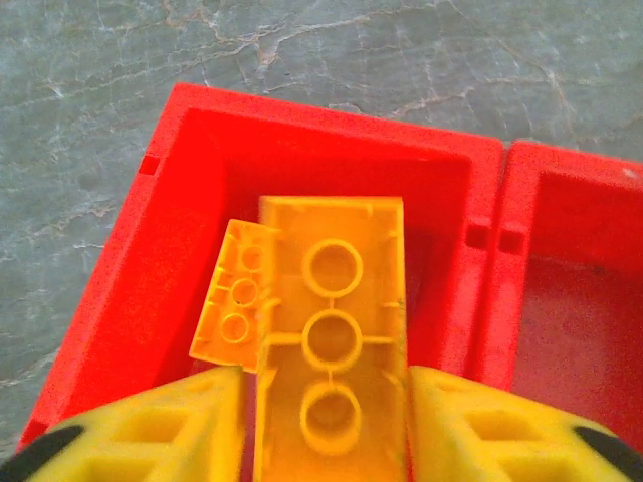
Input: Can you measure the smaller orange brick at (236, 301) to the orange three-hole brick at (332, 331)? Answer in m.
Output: 0.091 m
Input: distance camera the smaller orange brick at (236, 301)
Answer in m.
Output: 0.171 m
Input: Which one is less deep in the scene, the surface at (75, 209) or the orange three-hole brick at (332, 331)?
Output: the orange three-hole brick at (332, 331)
